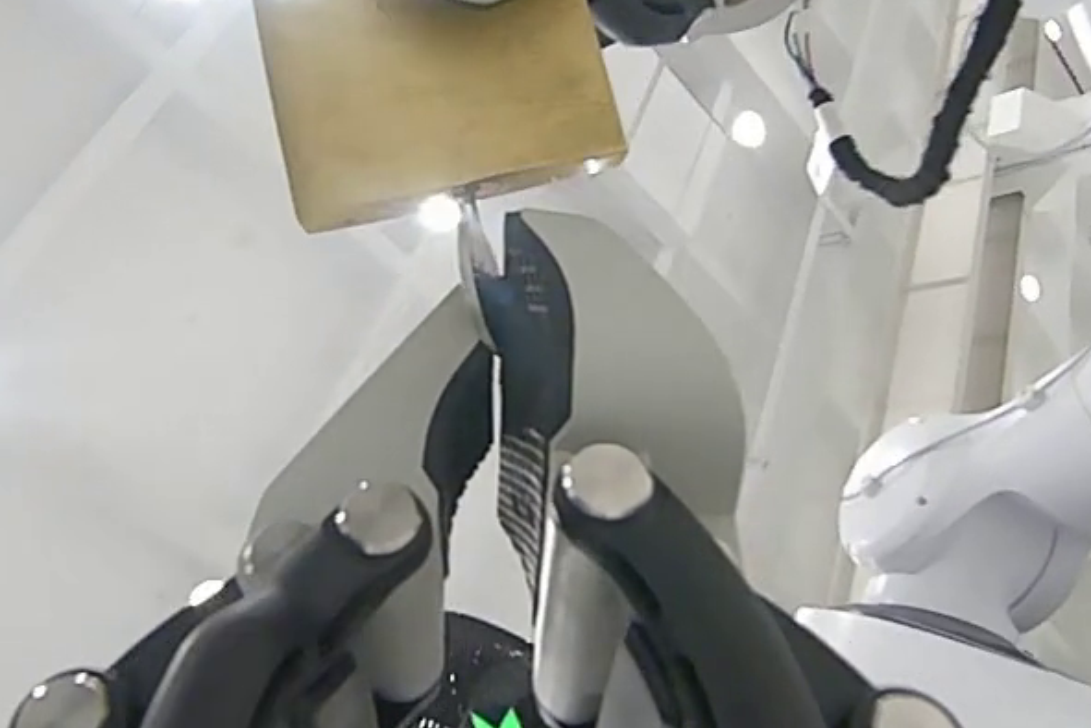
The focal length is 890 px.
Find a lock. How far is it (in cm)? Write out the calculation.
Location: (436, 117)
Endpoints: (273, 116), (599, 43)
Size in the image = √((599 - 273)² + (116 - 43)²) = 334 px
True size ≈ 5.0 cm
Depth = focal length × true size / size in the image = 890 × 5.0 / 334 = 13.3 cm
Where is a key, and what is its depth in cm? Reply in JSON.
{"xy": [482, 263], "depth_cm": 13.9}
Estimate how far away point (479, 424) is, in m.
0.132
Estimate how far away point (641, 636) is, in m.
0.091
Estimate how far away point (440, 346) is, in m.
0.132
